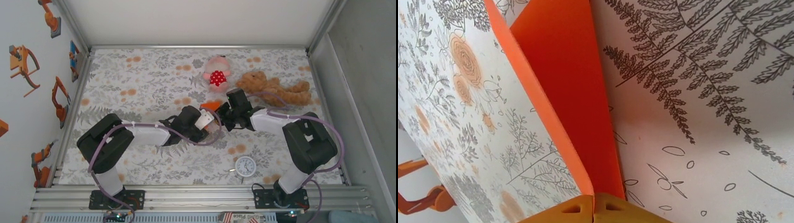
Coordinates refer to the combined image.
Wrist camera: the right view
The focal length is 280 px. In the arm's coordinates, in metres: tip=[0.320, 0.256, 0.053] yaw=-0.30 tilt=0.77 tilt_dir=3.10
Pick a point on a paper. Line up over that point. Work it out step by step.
Paper: at (563, 66)
Going straight down, the gripper lands at: (656, 147)
Offset right in the picture ≈ -0.039 m
Offset up in the picture ≈ 0.031 m
Picture right, in the arm's axes = (cos(yaw), sin(yaw)) = (cos(-0.30), sin(-0.30)) = (0.955, -0.296)
Picture up, in the arm's axes = (-sin(yaw), cos(yaw)) = (0.296, 0.955)
Move = offset right · picture right + offset up · picture up = -0.039 · (0.955, -0.296) + 0.031 · (0.296, 0.955) = (-0.028, 0.041) m
Target = tip + move = (0.320, 0.256) + (-0.028, 0.041) = (0.292, 0.297) m
Length of the move = √((-0.028)² + 0.041²) = 0.050 m
Lined up before moving (within 0.02 m)? 0.050 ≥ 0.02, so no
